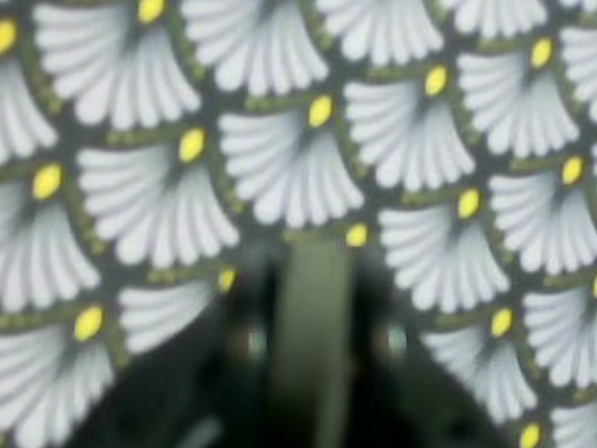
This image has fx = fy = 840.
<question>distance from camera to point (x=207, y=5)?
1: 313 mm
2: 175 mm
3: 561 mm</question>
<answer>2</answer>
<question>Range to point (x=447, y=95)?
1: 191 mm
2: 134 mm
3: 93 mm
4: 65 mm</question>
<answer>1</answer>
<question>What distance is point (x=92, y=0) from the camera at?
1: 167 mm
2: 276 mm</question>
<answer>1</answer>
